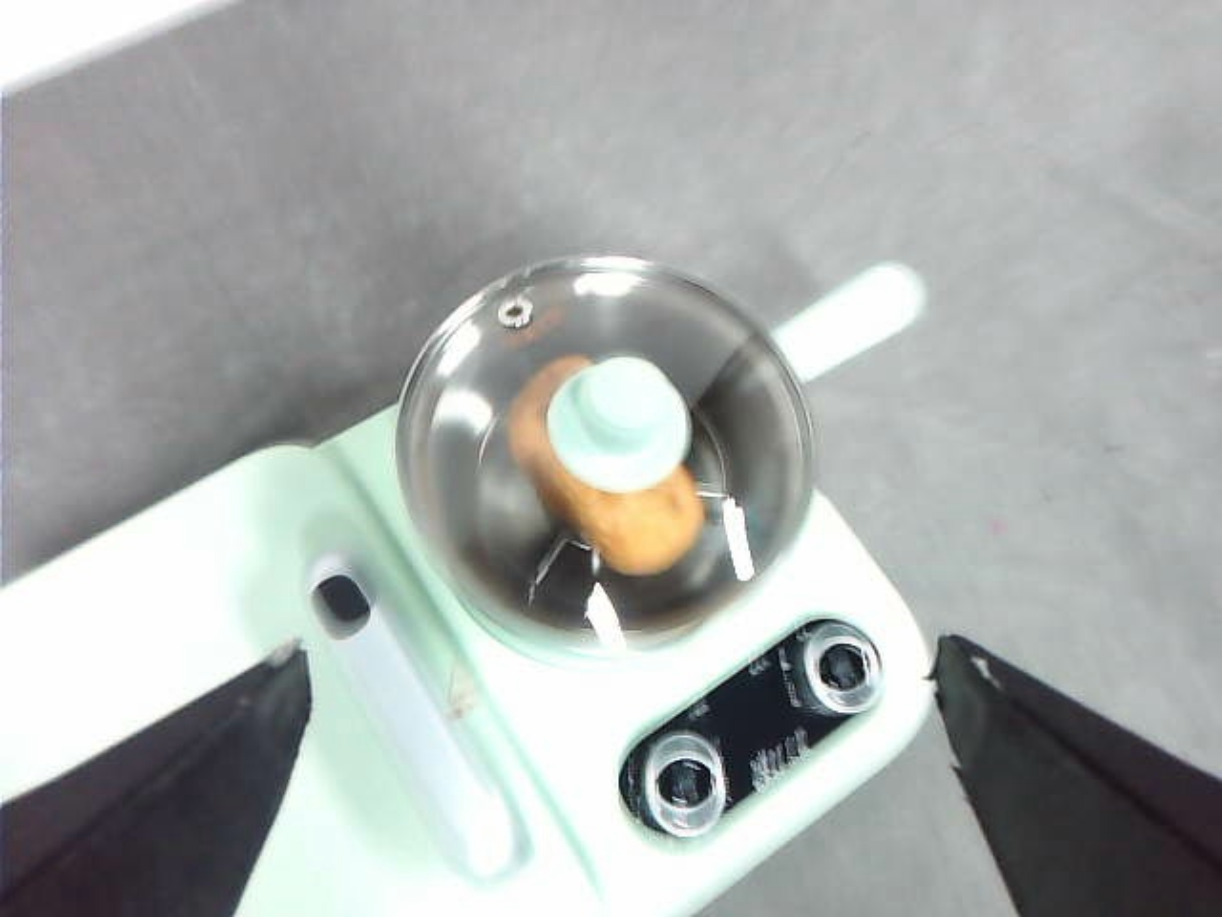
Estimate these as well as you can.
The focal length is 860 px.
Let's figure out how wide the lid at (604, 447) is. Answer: ~0.150 metres
